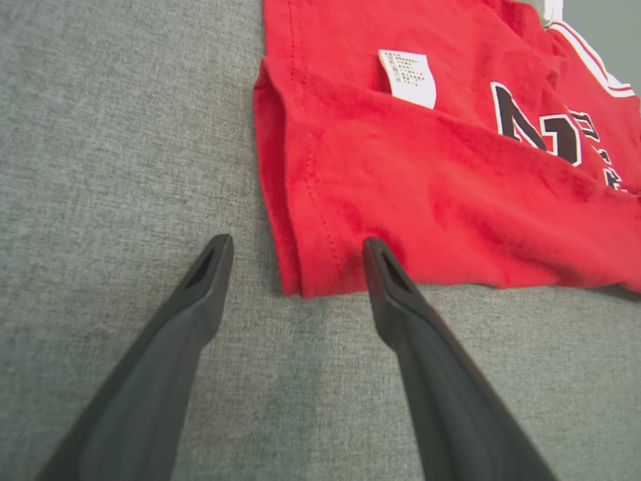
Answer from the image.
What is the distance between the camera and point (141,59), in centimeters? 10.7 centimeters
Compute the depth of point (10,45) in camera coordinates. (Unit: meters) 0.088 meters
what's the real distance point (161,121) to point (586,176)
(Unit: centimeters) 23.1 centimeters
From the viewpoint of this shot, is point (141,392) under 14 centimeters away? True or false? true
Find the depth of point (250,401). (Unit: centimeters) 10.2 centimeters
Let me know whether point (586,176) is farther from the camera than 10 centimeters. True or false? true
